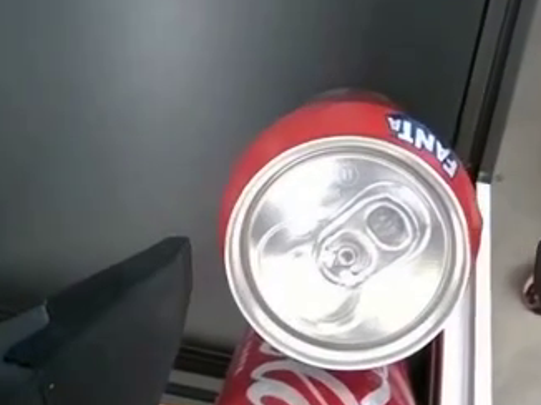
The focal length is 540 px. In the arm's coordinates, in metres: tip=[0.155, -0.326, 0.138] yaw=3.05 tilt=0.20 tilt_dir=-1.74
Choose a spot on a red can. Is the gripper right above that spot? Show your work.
Red can: pixel (346, 251)
Spot straight below the gripper: (360, 252)
Error right in the image ≈ -0.003 m
Error up in the image ≈ 0.001 m
Image right, in the arm's axes = (cos(yaw), sin(yaw)) = (cos(3.05), sin(3.05)) = (-0.996, 0.091)
Image up, in the arm's axes = (-sin(yaw), cos(yaw)) = (-0.091, -0.996)
Move = error right × image right + error up × image up = -0.003 × (-0.996, 0.091) + 0.001 × (-0.091, -0.996) = (0.003, -0.001) m
New position = tip + move = (0.155, -0.326) + (0.003, -0.001) = (0.158, -0.327) m
Distance to move = √(0.003² + (-0.001)²) = 0.003 m
Lined up (within 0.02 m)? 0.003 < 0.02, so yes
